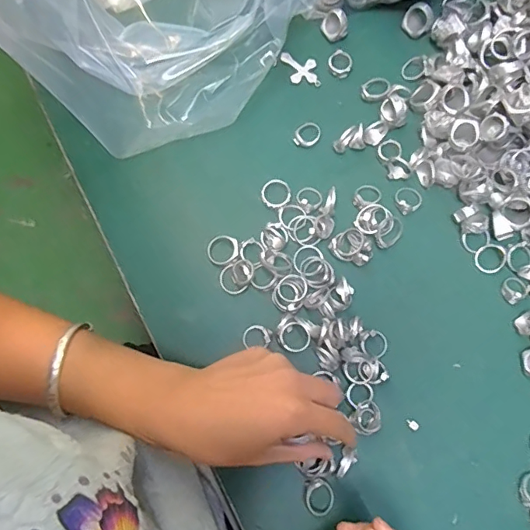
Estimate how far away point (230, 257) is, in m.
0.390
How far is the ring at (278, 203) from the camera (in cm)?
40.5
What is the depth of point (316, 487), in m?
0.346
